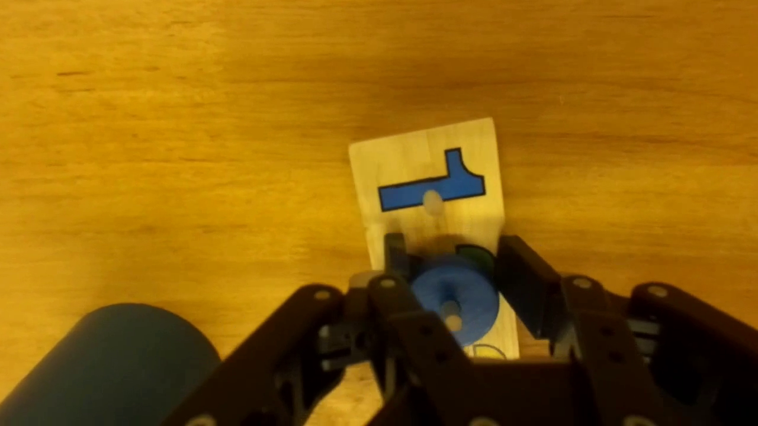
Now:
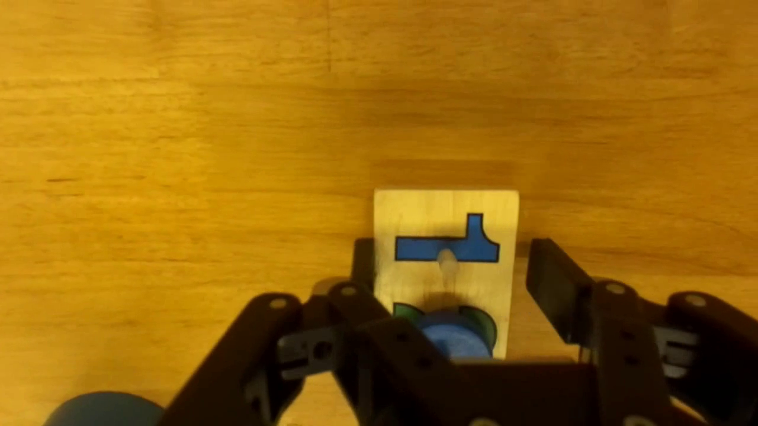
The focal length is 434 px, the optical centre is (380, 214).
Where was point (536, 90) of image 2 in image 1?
out of view
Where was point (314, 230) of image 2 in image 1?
[336, 123]
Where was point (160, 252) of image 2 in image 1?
[176, 152]
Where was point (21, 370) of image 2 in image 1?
[40, 282]
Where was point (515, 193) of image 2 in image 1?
moved
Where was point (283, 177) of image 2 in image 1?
[303, 64]
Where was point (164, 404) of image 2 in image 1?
[186, 316]
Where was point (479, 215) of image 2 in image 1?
moved
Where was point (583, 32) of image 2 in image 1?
out of view
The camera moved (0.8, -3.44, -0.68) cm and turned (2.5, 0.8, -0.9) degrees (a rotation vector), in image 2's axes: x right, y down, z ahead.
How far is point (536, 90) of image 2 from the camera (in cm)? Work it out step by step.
Match in image 1: out of view, so can't triangulate
Depth by eye ≈ 15.9 cm
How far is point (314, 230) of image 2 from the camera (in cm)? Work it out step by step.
Match in image 1: (336, 123)
Lens distortion: small
Corrected for the turn = (336, 123) rotated by (-2.5, -0.8, 0.9) degrees = (332, 142)
Parallax in y = 142 − 230 = -88 px
Pixels from centre = 142 − 214 = -72 px
Depth = (focal length × move down − pixels from centre × move ahead) ÷ parallax = (434 × (-3.44) − (-72) × (-0.68)) ÷ (-88) = (-1492.96 − 48.96) ÷ (-88) = -1541.92 ÷ (-88) = 17.5 cm
